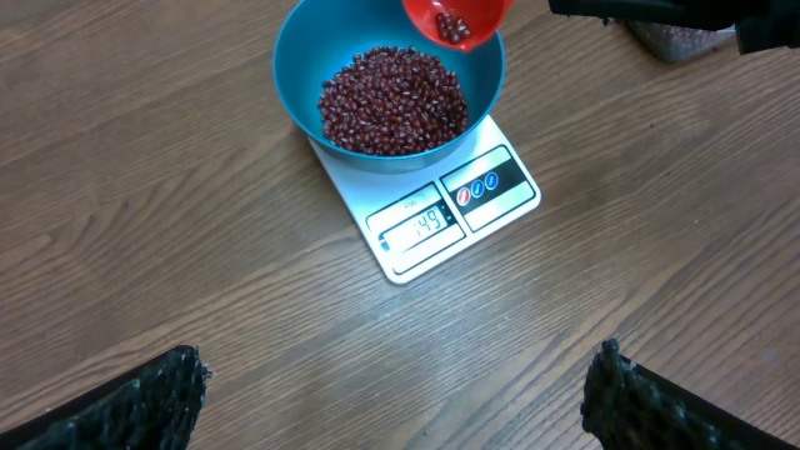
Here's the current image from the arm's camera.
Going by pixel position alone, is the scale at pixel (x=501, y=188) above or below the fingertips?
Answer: Above.
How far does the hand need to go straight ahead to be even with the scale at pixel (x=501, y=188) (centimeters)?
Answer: 26.1 cm.
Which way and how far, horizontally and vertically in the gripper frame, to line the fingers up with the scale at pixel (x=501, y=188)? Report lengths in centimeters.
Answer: 8.7 cm right, then 5.4 cm down.
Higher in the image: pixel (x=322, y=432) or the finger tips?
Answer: The finger tips.
